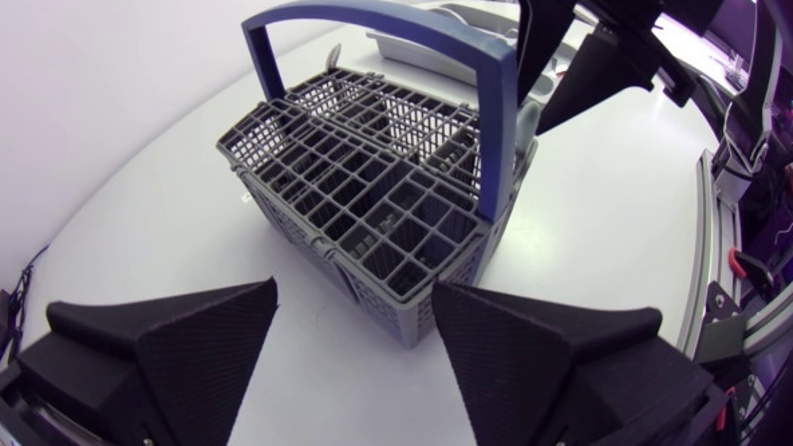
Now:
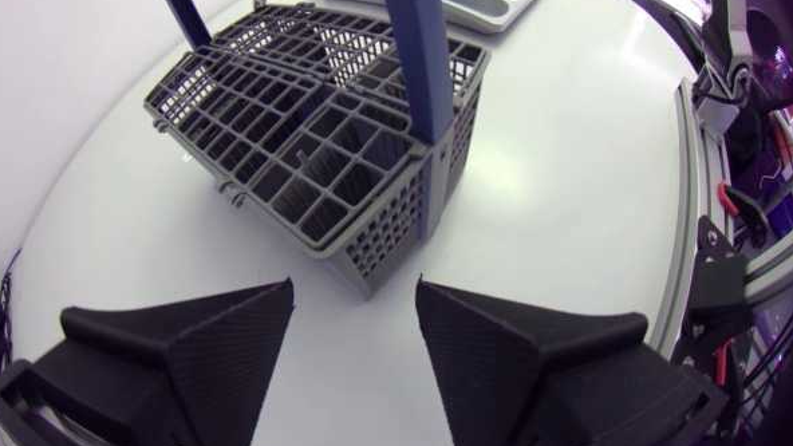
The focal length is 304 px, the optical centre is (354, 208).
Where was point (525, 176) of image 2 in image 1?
[556, 243]
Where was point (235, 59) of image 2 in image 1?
[314, 120]
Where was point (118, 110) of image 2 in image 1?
[166, 137]
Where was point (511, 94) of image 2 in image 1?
[547, 166]
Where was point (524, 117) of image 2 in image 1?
[558, 188]
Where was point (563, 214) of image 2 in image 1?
[587, 278]
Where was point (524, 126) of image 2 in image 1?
[557, 197]
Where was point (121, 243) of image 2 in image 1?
[164, 267]
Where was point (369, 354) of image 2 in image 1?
[409, 395]
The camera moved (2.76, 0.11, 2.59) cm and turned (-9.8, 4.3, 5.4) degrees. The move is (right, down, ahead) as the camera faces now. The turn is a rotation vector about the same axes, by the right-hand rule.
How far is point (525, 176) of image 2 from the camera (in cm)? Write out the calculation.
In image 1: (556, 243)
Lens distortion: too large to triangulate
Depth by eye: about 23.3 cm
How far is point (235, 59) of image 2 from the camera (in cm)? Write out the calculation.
In image 1: (314, 120)
Lens distortion: too large to triangulate
Depth by eye: about 18.6 cm
